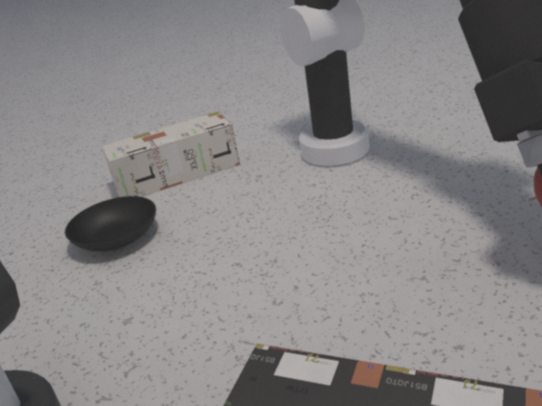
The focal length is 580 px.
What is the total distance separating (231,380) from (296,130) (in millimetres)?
554

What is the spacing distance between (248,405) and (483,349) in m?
0.219

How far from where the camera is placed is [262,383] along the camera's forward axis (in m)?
0.429

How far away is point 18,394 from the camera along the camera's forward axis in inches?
19.25

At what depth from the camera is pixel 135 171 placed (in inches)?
32.95

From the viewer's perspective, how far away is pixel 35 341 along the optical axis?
1.977 feet

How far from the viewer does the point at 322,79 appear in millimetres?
801

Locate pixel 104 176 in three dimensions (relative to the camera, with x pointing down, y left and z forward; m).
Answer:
(-0.044, 0.273, 0.945)

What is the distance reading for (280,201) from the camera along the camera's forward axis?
30.72 inches

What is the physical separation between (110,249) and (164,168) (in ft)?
0.597

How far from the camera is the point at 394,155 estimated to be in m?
0.849

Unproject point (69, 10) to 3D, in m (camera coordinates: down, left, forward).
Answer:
(-0.869, 0.909, 2.599)

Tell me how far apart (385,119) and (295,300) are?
472mm

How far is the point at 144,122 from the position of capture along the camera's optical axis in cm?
114.3
